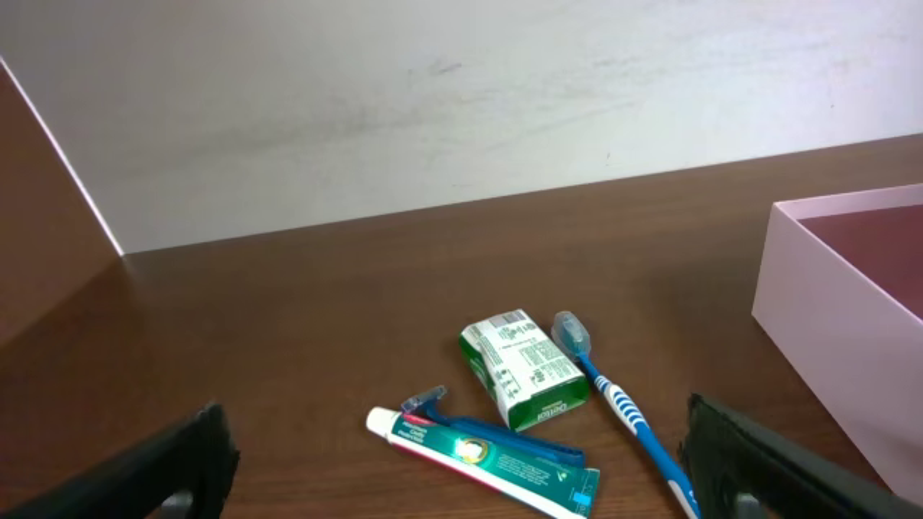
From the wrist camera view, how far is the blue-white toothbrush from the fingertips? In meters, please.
0.260

